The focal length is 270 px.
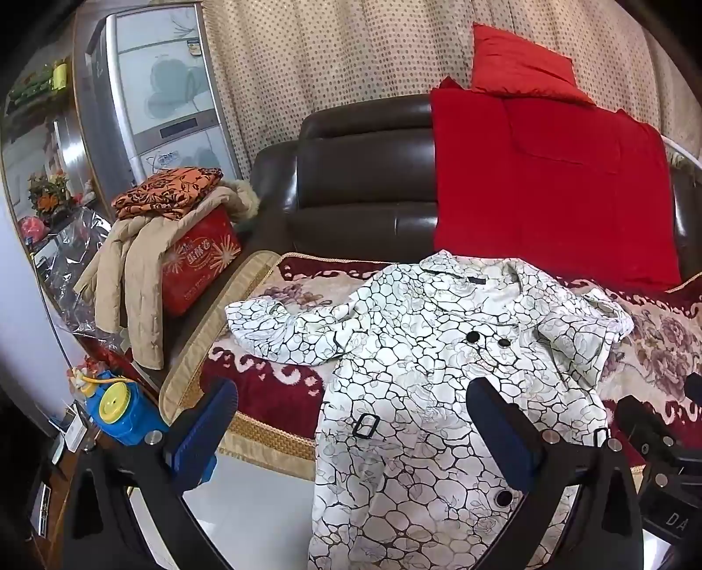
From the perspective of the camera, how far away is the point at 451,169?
57.0 centimetres

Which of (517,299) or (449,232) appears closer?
(517,299)

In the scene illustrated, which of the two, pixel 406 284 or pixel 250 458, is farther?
pixel 406 284

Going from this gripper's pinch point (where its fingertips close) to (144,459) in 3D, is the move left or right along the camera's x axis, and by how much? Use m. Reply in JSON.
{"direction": "left", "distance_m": 0.058}

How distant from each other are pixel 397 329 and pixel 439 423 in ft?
0.607

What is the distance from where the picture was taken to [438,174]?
0.599 metres

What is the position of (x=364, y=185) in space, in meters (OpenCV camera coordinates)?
(0.043, -0.330, 0.722)

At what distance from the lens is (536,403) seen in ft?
0.913

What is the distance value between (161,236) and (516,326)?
0.685 m

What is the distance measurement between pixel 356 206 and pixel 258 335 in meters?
0.443

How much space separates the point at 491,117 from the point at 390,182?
1.122ft

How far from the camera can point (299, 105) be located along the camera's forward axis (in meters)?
0.847

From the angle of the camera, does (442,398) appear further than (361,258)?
No

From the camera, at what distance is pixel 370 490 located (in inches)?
10.09

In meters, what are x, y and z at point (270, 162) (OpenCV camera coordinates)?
(-0.304, -0.534, 0.910)

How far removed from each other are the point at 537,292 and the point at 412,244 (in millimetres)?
322

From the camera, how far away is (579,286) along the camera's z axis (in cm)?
43.2

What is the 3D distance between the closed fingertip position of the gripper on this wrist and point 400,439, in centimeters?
22.3

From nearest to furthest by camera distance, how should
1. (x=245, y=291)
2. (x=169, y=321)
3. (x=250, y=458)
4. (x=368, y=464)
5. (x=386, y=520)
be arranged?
1. (x=386, y=520)
2. (x=368, y=464)
3. (x=250, y=458)
4. (x=169, y=321)
5. (x=245, y=291)

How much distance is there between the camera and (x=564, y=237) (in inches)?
18.55

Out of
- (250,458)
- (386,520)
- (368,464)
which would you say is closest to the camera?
(386,520)

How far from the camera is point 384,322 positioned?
1.535 ft

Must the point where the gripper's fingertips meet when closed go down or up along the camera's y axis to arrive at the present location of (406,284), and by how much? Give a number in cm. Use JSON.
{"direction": "up", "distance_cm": 6.7}

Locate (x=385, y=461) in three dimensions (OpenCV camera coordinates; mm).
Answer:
(44, 193, 278)

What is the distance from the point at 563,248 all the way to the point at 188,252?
85.3 cm

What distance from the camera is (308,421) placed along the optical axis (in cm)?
37.3

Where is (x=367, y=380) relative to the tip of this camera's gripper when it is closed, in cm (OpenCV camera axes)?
(2.6, 8.1, 24.5)
